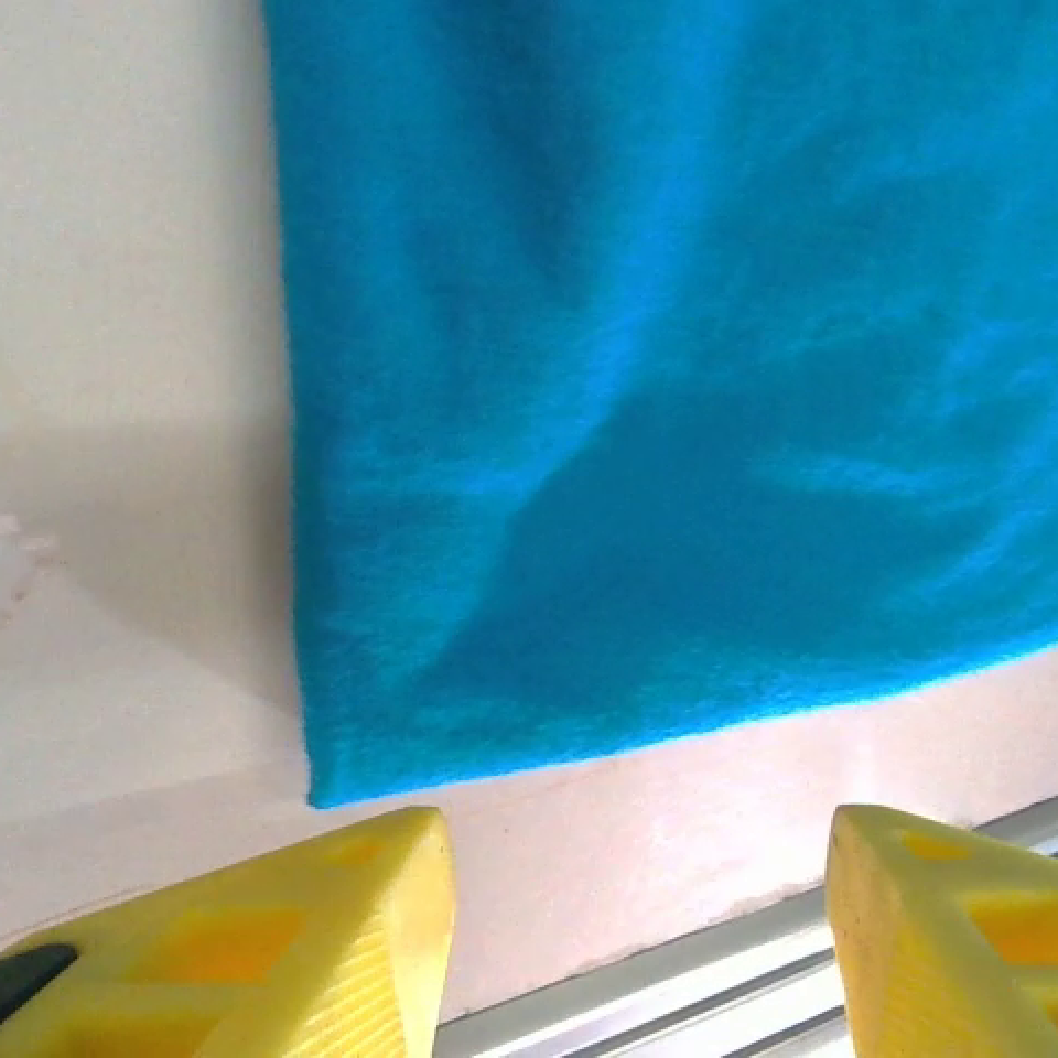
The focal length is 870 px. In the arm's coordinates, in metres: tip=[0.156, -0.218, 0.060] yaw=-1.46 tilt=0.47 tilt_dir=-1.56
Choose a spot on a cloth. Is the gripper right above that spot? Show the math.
Cloth: at (768, 358)
Spot straight below the gripper: (506, 647)
Gap right in the image ≈ 0.043 m
Gap up in the image ≈ 0.036 m
Image right, in the arm's axes = (cos(yaw), sin(yaw)) = (cos(-1.46), sin(-1.46)) = (0.111, -0.994)
Image up, in the arm's axes = (-sin(yaw), cos(yaw)) = (0.994, 0.111)
Move = gap right · image right + gap up · image up = 0.043 · (0.111, -0.994) + 0.036 · (0.994, 0.111) = (0.041, -0.039) m
New position = tip + move = (0.156, -0.218) + (0.041, -0.039) = (0.197, -0.257) m
Distance to move = √(0.041² + (-0.039)²) = 0.057 m
Lined up (within 0.02 m)? 0.057 ≥ 0.02, so no
